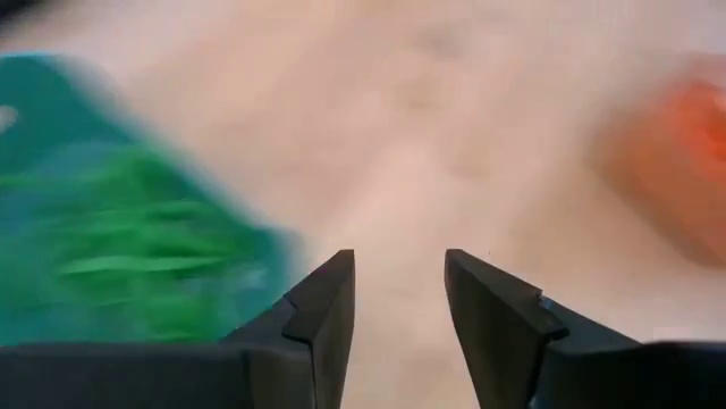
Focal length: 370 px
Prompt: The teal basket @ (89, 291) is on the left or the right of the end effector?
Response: Left

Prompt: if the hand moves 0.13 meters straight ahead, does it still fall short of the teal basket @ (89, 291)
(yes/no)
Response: No

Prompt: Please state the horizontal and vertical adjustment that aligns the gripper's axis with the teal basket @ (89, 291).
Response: 0.143 meters left and 0.042 meters down

